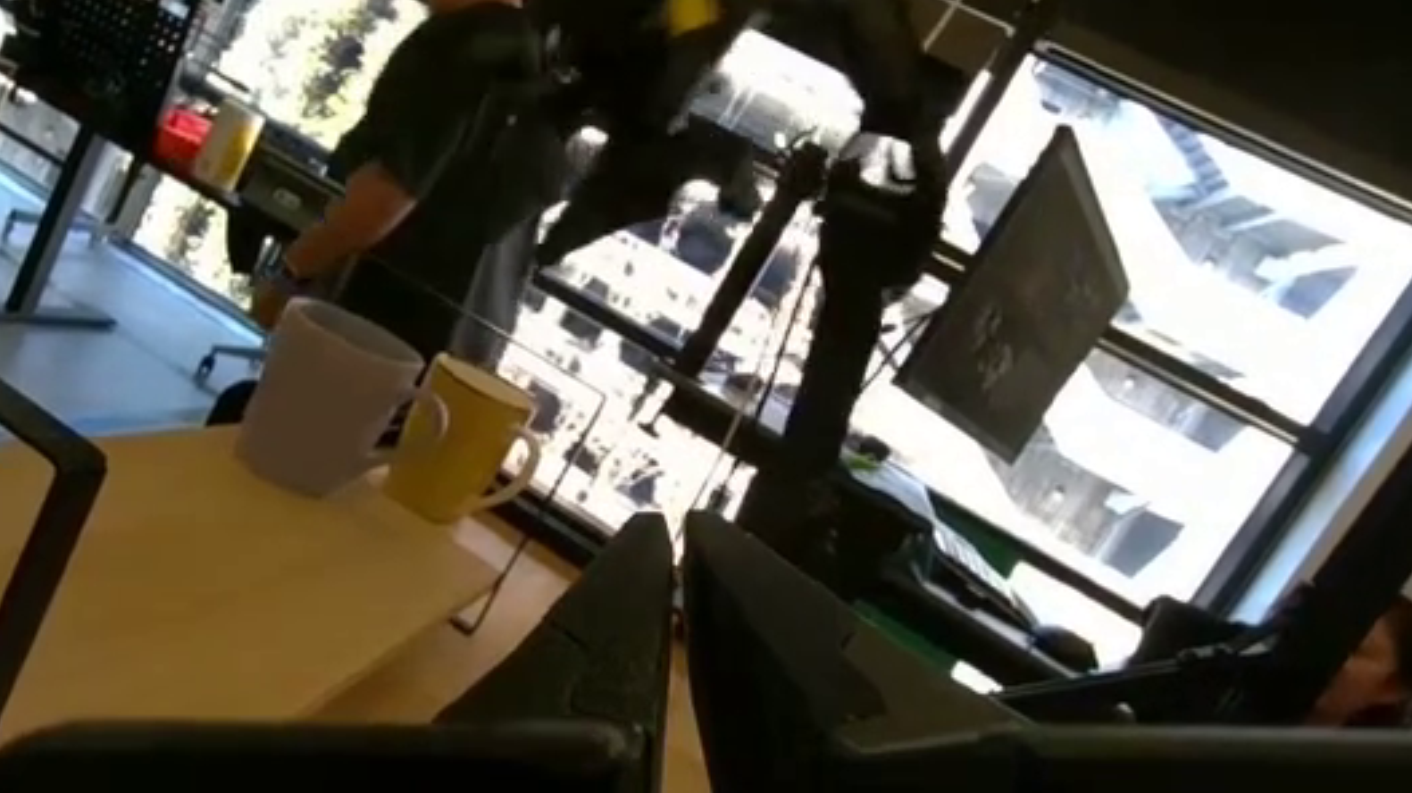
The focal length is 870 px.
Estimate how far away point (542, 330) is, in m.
3.385
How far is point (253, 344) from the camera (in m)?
3.394
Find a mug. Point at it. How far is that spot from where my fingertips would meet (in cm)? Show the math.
Where the fingertips would meet: pixel (669, 542), depth ≈ 11.0 cm
Mug: pixel (448, 459), depth ≈ 67.0 cm
Ahead = object depth - fingertip depth = 67.0 - 11.0 = 56.0 cm
Right of the fingertips ≈ -11.8 cm
Down from the fingertips ≈ 3.4 cm
Straight-line distance = sqrt(ahead^2 + right^2 + down^2) = sqrt(56.0^2 + (-11.8)^2 + 3.4^2) = 57.3 cm
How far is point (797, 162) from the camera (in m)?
1.183
